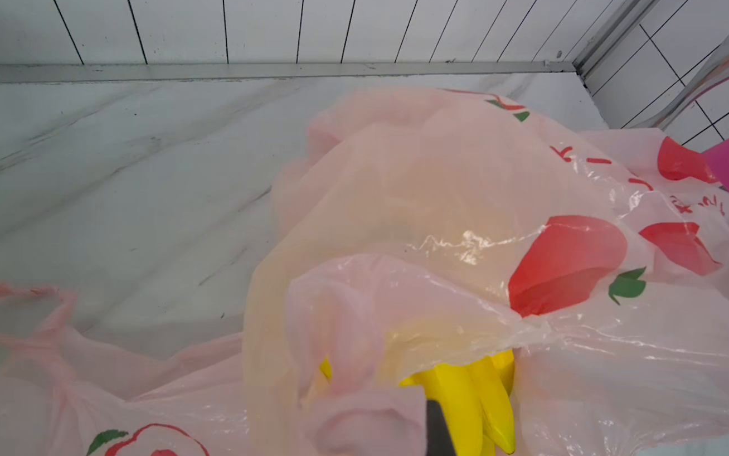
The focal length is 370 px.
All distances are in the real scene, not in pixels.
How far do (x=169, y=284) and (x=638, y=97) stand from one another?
70.0cm

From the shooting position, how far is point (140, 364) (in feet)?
0.939

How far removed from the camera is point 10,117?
0.331 m

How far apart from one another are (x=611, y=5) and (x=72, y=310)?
0.733 metres

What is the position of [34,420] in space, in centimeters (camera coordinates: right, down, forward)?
(-19.9, 10.9, 26.3)

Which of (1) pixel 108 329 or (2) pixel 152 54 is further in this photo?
(2) pixel 152 54

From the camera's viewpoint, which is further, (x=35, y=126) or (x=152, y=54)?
(x=152, y=54)

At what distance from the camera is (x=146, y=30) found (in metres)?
0.392

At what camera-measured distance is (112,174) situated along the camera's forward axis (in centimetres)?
33.3

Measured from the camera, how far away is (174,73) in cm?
38.6

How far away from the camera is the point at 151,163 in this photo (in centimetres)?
34.5

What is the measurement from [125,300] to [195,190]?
0.096 meters

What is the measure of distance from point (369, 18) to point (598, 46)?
1.433 ft

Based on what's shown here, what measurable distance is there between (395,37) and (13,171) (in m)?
0.394

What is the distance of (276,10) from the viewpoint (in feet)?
1.331

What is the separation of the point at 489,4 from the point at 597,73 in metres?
0.298

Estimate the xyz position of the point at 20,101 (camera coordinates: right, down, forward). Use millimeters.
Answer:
(-277, -98, 338)

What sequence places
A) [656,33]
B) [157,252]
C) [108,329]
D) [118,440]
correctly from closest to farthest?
[118,440] < [108,329] < [157,252] < [656,33]

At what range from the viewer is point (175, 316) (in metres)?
0.303

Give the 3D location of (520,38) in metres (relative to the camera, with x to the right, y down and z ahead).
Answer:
(0.242, -0.273, 0.537)

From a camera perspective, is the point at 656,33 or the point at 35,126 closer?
the point at 35,126

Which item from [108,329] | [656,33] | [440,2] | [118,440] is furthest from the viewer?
[656,33]

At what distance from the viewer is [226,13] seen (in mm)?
395
